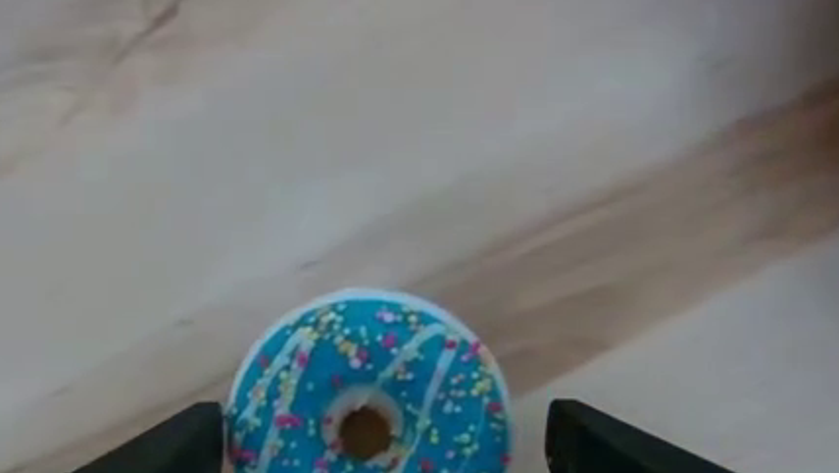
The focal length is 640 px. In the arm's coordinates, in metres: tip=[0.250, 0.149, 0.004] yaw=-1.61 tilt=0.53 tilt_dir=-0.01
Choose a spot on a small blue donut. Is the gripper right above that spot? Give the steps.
Small blue donut: at (367, 434)
Spot straight below the gripper: (390, 434)
Offset right in the image ≈ -0.004 m
Offset up in the image ≈ 0.000 m
Image right, in the arm's axes = (cos(yaw), sin(yaw)) = (cos(-1.61), sin(-1.61)) = (-0.039, -0.999)
Image up, in the arm's axes = (-sin(yaw), cos(yaw)) = (0.999, -0.039)
Move = offset right · image right + offset up · image up = -0.004 · (-0.039, -0.999) + 0.000 · (0.999, -0.039) = (0.000, 0.004) m
New position = tip + move = (0.250, 0.149) + (0.000, 0.004) = (0.250, 0.153) m
Distance to move = √(0.000² + 0.004²) = 0.004 m
Lined up (within 0.02 m)? 0.004 < 0.02, so yes
